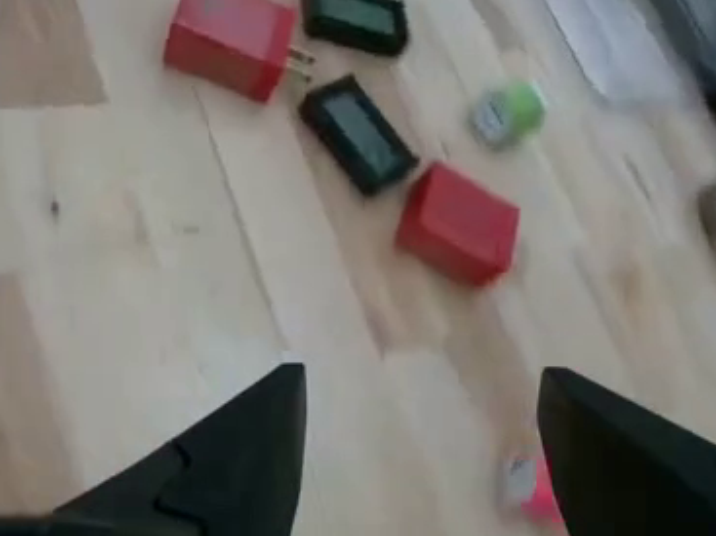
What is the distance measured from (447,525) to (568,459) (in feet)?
0.67

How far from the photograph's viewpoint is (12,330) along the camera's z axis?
233mm

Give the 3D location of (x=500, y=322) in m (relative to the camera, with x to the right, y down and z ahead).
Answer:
(0.076, 0.029, 0.338)

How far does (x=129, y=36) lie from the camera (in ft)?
1.01

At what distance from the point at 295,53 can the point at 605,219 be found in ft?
0.73

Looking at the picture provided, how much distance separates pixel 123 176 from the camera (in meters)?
0.28

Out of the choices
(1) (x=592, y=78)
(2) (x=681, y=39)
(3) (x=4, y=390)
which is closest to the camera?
(3) (x=4, y=390)

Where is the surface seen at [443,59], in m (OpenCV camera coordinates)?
(0.055, -0.132, 0.406)

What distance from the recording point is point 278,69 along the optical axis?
31.0 cm

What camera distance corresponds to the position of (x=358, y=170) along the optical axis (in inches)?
12.80

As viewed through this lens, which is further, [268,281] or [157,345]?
[268,281]

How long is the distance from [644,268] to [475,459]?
0.20 m

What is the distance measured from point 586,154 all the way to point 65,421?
35.6cm

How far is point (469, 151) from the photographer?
1.254 ft

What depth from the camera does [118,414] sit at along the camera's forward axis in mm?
237

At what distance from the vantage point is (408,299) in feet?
1.04

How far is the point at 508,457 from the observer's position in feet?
1.00

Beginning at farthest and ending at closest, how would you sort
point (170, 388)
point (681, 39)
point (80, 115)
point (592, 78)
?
point (681, 39) → point (592, 78) → point (80, 115) → point (170, 388)

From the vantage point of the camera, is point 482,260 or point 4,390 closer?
point 4,390

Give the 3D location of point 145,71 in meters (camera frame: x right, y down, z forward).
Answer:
(-0.101, -0.093, 0.305)

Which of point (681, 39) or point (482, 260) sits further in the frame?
point (681, 39)

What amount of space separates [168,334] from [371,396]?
0.09 meters

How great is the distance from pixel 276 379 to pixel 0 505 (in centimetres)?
16.4
